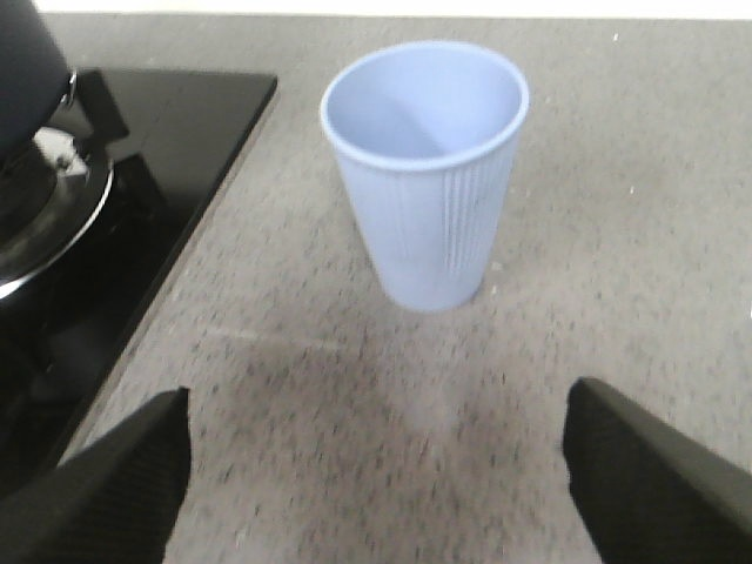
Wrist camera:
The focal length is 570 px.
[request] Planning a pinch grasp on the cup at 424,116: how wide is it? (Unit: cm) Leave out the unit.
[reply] 7.2
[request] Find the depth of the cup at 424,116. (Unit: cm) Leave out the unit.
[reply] 27.2
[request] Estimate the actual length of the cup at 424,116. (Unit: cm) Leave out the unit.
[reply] 11.5
